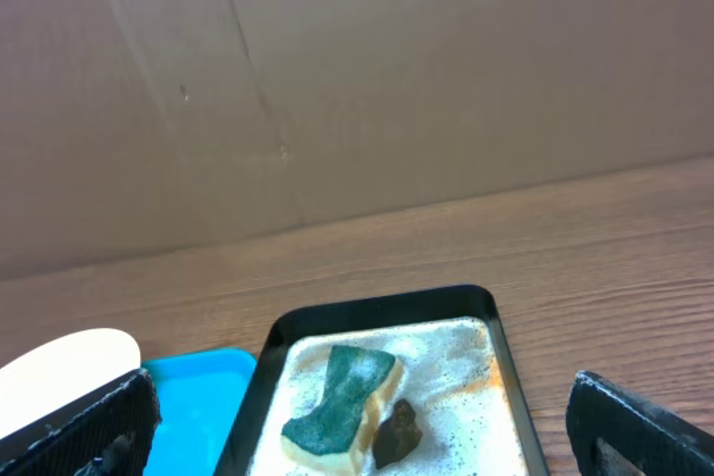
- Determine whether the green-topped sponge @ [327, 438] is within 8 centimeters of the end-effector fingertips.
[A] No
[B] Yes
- A
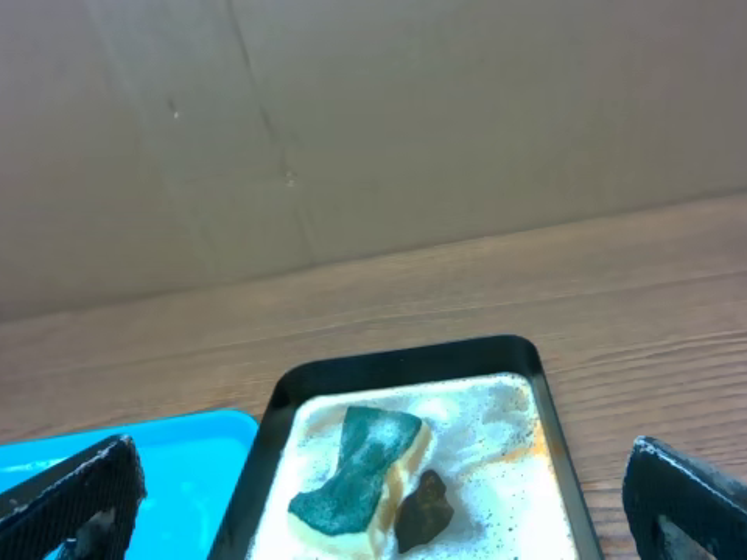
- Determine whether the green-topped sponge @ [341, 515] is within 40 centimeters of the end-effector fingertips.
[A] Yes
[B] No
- A
